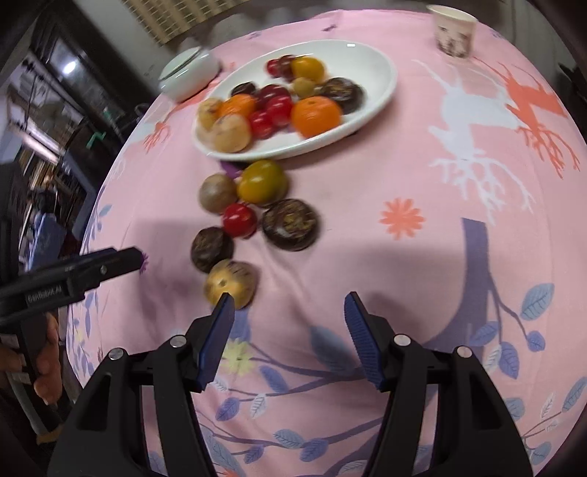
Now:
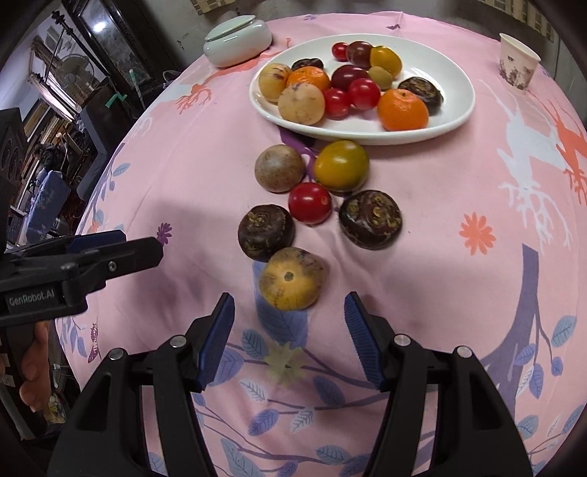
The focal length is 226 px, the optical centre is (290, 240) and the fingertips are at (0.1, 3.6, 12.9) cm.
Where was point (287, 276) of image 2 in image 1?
[221, 283]
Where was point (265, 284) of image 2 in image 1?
[207, 292]
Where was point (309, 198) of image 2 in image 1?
[235, 217]
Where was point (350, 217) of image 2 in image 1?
[267, 226]
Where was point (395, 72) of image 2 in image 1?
[318, 78]
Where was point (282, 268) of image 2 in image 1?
[218, 277]
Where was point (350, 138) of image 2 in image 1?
[268, 157]
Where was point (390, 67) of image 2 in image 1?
[313, 74]
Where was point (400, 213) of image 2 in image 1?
[316, 214]
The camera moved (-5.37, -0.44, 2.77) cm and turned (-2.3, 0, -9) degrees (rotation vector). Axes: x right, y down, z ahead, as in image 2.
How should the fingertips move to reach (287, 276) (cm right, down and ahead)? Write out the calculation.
Same point in image 1: (221, 283)
Lens distortion: small
With the camera's turn undone = (221, 283) rotated by (2.3, 0, 9) degrees = (216, 262)
Disparity in x = 216 − 287 = -71 px
Pixels from centre = 216 − 290 = -74 px
Depth = (focal length × move right − pixels from centre × move ahead) ÷ disparity = (226 × (-5.37) − (-74) × 2.77) ÷ (-71) = (-1213.62 − (-204.98)) ÷ (-71) = -1008.64 ÷ (-71) = 14.2 cm
Right of the camera = (x − centre x) × depth ÷ focal length = (287 − 290) × 14.2 ÷ 226 = -0.2 cm
Down from the camera = (y − centre y) × depth ÷ focal length = (276 − 240) × 14.2 ÷ 226 = 2.3 cm
From the fingertips = (right, down, depth) − fingertips = (-0.2, 2.3, 14.2) − (0.1, 3.6, 12.9) = (-0.3, -1.3, 1.3) cm
Would the fingertips close on that exact spot? maybe
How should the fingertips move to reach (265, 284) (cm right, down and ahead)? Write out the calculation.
Same point in image 1: (207, 292)
Lens distortion: too large to triangulate
Depth ≈ 13.4 cm
Right of the camera = (x − centre x) × depth ÷ focal length = (265 − 290) × 13.4 ÷ 226 = -1.5 cm
Down from the camera = (y − centre y) × depth ÷ focal length = (284 − 240) × 13.4 ÷ 226 = 2.6 cm
From the fingertips = (right, down, depth) − fingertips = (-1.5, 2.6, 13.4) − (0.1, 3.6, 12.9) = (-1.6, -1.0, 0.5) cm
Would the fingertips close on that exact spot? maybe
